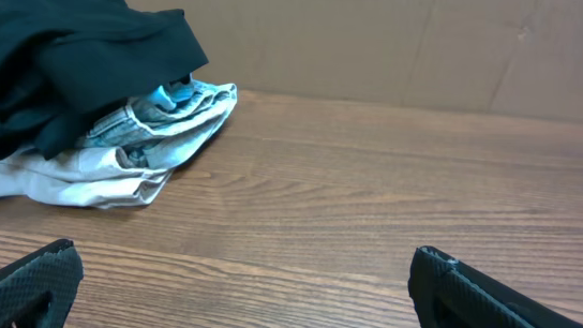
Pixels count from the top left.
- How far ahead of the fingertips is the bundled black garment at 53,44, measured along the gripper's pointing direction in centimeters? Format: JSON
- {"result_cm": 20.3}
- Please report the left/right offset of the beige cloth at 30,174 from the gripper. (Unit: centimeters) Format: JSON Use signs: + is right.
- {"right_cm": -21.1}
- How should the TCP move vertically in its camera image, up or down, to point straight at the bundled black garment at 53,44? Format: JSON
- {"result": "up"}
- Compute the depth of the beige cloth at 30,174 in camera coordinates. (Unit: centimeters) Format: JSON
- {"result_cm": 33.5}
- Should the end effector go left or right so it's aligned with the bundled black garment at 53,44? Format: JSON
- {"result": "left"}
